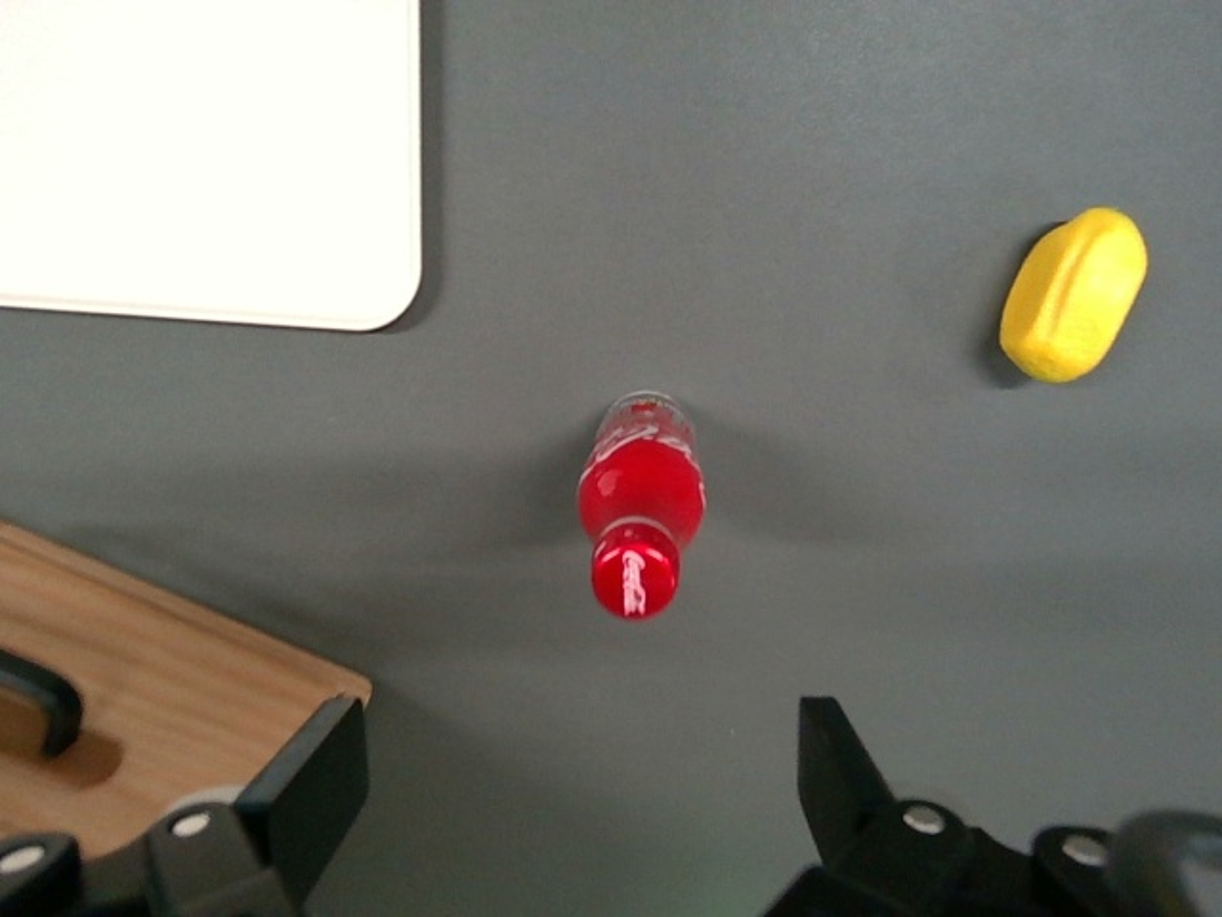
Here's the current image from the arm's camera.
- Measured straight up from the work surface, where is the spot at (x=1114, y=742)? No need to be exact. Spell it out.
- Zero centimetres
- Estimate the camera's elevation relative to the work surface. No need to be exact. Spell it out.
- Thirty-nine centimetres
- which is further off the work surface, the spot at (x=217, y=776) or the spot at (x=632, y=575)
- The spot at (x=632, y=575)
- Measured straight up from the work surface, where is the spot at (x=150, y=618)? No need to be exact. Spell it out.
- Three centimetres
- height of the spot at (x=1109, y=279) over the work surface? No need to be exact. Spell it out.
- Five centimetres
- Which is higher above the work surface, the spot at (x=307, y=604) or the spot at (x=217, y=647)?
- The spot at (x=217, y=647)
